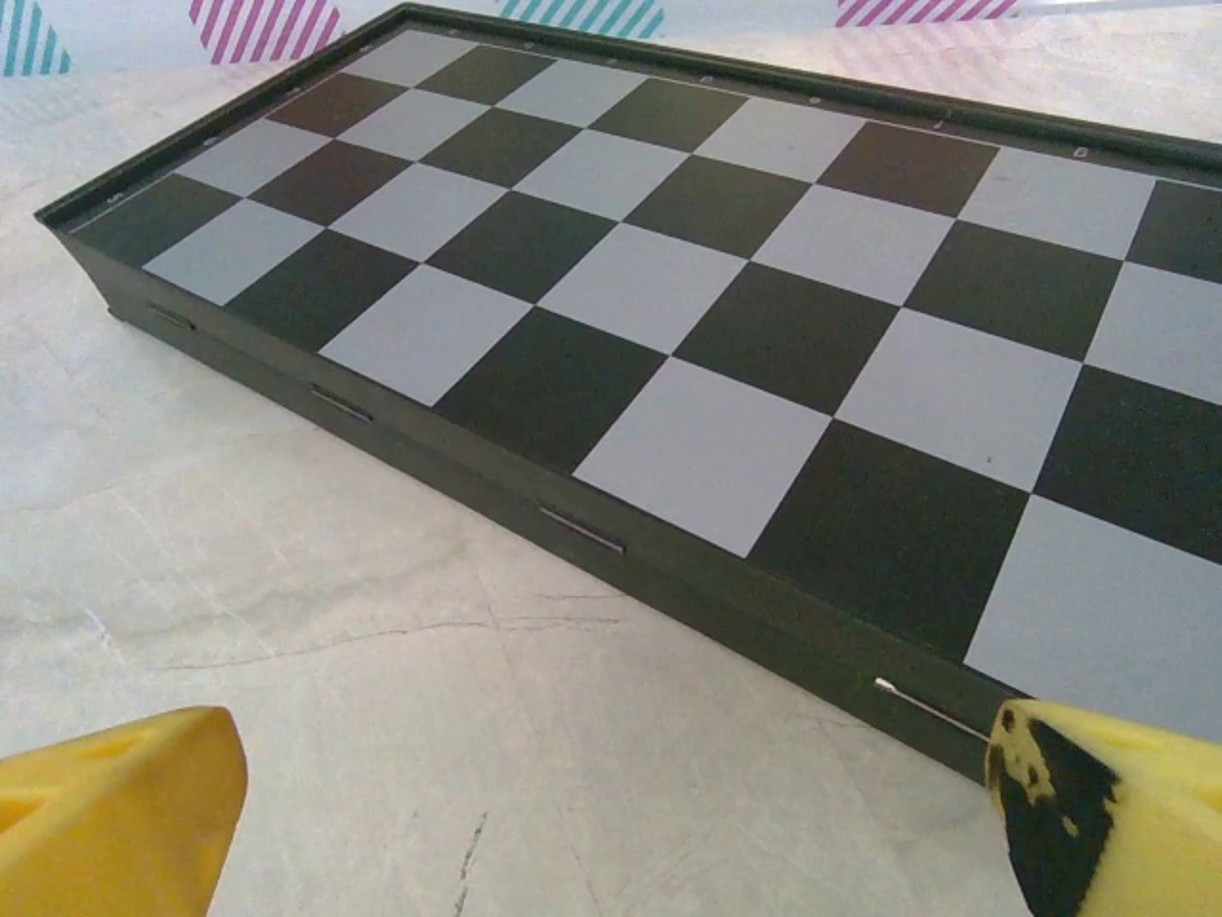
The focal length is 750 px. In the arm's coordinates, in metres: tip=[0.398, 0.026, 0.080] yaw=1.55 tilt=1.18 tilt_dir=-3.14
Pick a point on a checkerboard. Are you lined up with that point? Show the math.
Checkerboard: at (902, 358)
Going straight down, the gripper lands at: (643, 874)
Gap right in the picture ≈ 0.064 m
Gap up in the picture ≈ 0.092 m
Picture right, in the arm's axes = (cos(yaw), sin(yaw)) = (cos(1.55), sin(1.55)) = (0.021, 1.000)
Picture up, in the arm's axes = (-sin(yaw), cos(yaw)) = (-1.000, 0.021)
Move = gap right * picture right + gap up * picture up = 0.064 * (0.021, 1.000) + 0.092 * (-1.000, 0.021) = (-0.091, 0.066) m
Target = tip + move = (0.398, 0.026) + (-0.091, 0.066) = (0.307, 0.092) m
Length of the move = sqrt((-0.091)^2 + 0.066^2) = 0.112 m
Lined up (within 0.02 m)? 0.112 >= 0.02, so no
